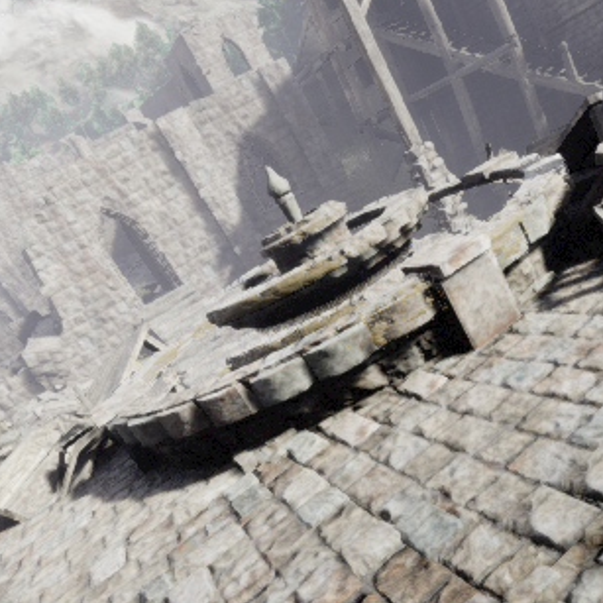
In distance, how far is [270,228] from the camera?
29116 mm

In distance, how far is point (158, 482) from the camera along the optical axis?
657 centimetres

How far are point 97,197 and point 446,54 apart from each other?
14.4 m

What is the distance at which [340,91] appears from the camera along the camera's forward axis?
43.6 metres

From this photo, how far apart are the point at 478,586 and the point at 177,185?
26.6 m

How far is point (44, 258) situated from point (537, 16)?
20.1 meters

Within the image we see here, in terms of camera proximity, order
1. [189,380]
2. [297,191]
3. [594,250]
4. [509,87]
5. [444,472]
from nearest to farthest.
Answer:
[444,472], [594,250], [189,380], [509,87], [297,191]

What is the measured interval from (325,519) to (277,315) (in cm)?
331

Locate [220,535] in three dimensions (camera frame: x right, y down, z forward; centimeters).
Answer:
(-57, 172, 455)

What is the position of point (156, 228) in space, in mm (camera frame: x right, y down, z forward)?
(-5720, -2769, 27646)

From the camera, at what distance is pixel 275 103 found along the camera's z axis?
29.0 metres

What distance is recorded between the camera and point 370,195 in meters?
32.6

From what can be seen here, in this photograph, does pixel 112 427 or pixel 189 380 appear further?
pixel 189 380

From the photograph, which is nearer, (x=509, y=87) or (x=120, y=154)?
(x=509, y=87)

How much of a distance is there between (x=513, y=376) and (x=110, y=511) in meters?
4.38

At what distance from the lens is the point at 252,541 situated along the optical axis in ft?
14.0

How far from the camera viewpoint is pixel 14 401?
85.0 ft

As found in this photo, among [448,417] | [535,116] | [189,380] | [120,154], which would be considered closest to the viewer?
[448,417]

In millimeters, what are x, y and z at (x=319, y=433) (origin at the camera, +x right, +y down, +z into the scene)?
(169, 1159, 5407)

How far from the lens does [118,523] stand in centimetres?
607

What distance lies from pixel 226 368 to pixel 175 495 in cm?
174

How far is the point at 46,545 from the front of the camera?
6.67m

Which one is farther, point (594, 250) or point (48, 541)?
point (48, 541)
